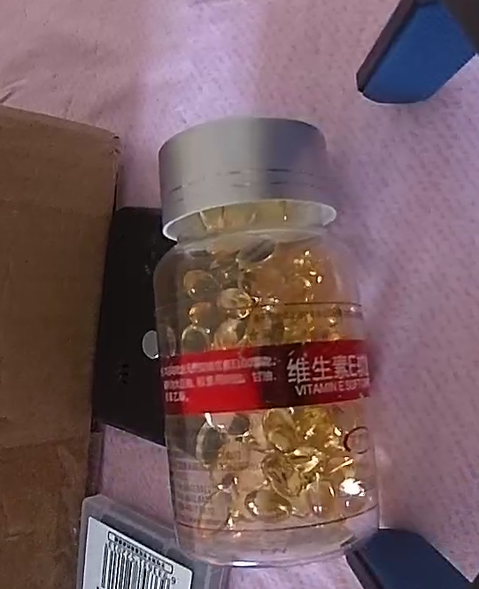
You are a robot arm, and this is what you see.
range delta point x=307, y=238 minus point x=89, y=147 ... -5.7 centimeters
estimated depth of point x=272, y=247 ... 13.1 centimeters
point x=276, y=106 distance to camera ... 17.4 centimeters
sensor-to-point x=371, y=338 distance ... 15.4 centimeters
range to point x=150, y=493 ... 19.7 centimeters
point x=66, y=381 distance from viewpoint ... 19.5 centimeters
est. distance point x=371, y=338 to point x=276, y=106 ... 6.8 centimeters
